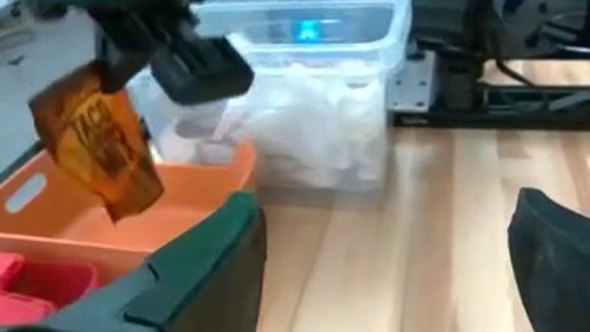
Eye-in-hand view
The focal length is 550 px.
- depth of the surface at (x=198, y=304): 7 cm
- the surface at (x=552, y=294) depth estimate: 9 cm
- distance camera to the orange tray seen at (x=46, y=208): 51 cm
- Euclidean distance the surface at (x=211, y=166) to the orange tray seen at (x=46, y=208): 15 cm
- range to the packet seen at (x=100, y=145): 40 cm
